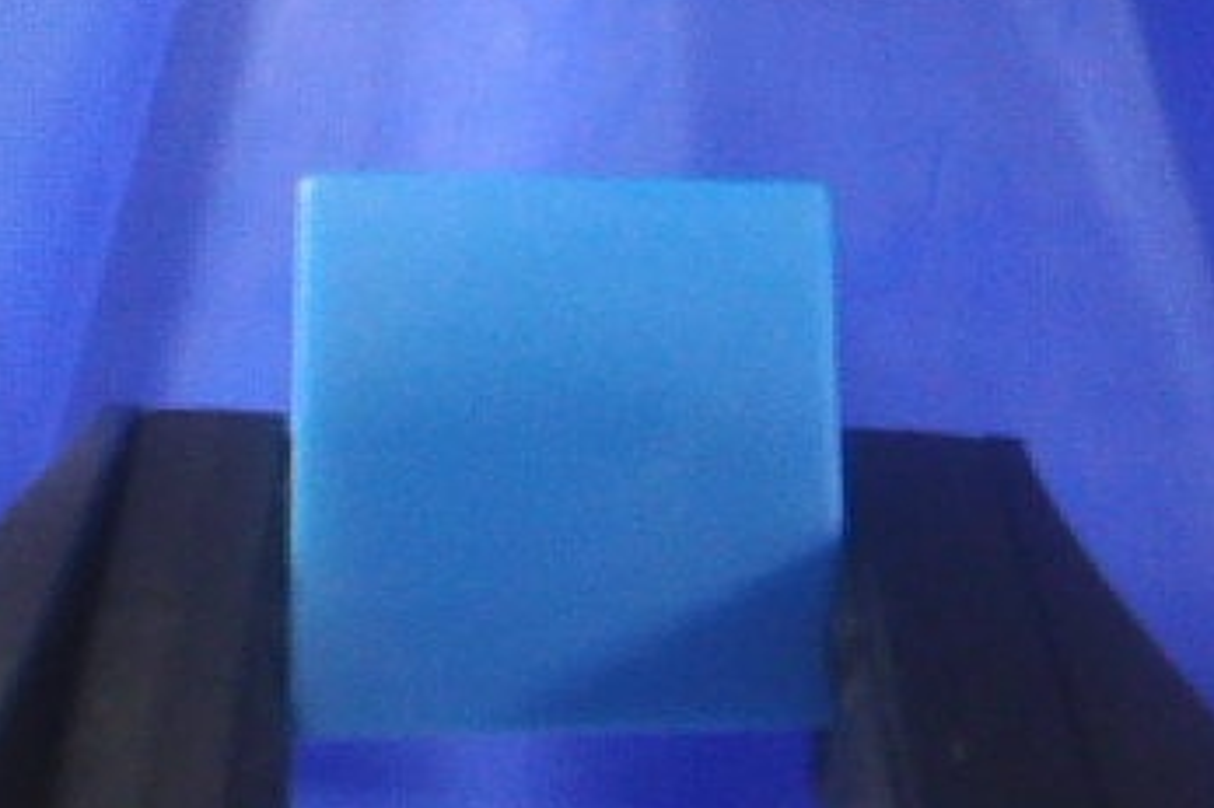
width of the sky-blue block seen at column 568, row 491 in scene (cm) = 3.3
